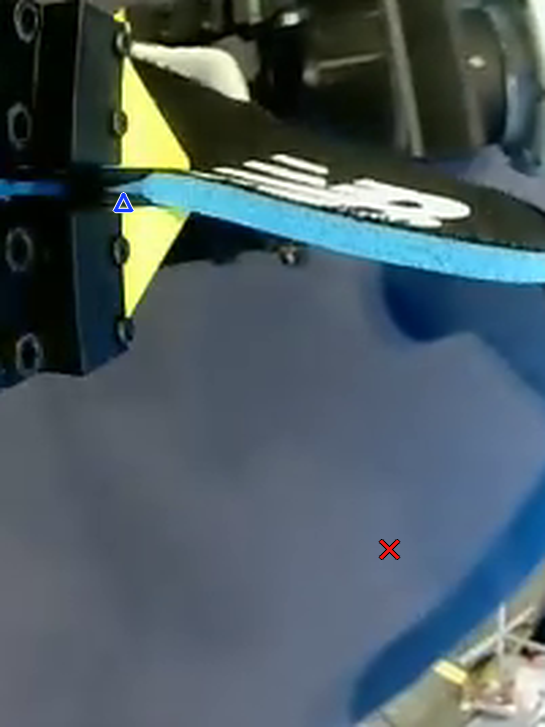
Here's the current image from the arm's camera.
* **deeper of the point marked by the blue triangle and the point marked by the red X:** the point marked by the red X
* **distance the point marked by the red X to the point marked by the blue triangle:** 38.7cm
